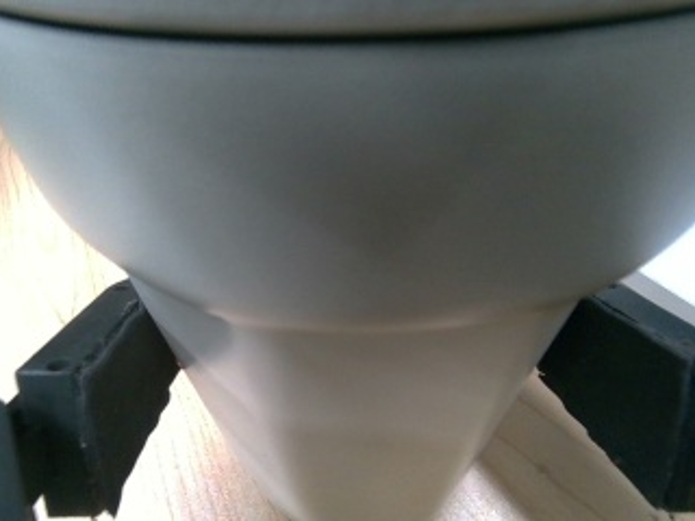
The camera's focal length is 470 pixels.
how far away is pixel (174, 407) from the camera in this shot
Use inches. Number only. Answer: 5.9
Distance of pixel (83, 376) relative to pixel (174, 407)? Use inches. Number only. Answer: 3.8
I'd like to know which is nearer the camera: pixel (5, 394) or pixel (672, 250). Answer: pixel (5, 394)
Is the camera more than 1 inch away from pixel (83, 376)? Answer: Yes.
